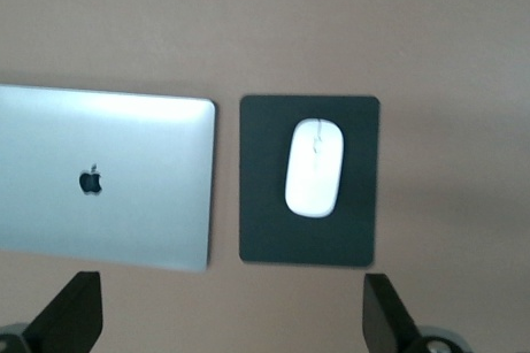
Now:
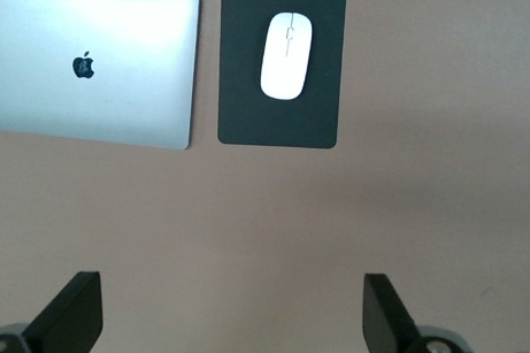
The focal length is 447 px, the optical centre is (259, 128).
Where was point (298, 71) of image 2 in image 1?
[328, 186]
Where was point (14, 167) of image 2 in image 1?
[18, 288]
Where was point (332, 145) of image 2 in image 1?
[370, 263]
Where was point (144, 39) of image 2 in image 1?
[156, 152]
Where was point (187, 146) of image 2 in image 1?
[206, 267]
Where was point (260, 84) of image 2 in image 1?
[285, 199]
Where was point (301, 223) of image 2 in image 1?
[337, 352]
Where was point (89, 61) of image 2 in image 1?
[96, 177]
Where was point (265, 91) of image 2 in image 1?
[291, 207]
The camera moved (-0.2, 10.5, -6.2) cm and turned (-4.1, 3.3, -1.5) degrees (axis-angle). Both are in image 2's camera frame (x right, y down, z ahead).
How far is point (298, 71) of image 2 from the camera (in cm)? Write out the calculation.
Match in image 1: (328, 186)
Lens distortion: small
Without the rotation = (328, 186) rotated by (4.1, -3.3, 1.5) degrees = (300, 155)
Disparity in y = 155 - 71 = 84 px
Pixels from centre = 155 - 128 = 27 px
Depth = (focal length · move down - pixels from centre · move ahead) / disparity = (447 · 10.5 - 27 · (-6.2)) / 84 = (4693.5 - (-167.4)) / 84 = 4860.9 / 84 = 57.9 cm
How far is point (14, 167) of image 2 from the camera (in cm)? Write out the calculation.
Match in image 1: (18, 288)
Lens distortion: small
Without the rotation = (18, 288) rotated by (4.1, -3.3, 1.5) degrees = (-14, 251)
Disparity in y = 251 - 167 = 84 px
Pixels from centre = 251 - 128 = 123 px
Depth = (focal length · move down - pixels from centre · move ahead) / disparity = (447 · 10.5 - 123 · (-6.2)) / 84 = (4693.5 - (-762.6)) / 84 = 5456.1 / 84 = 65.0 cm
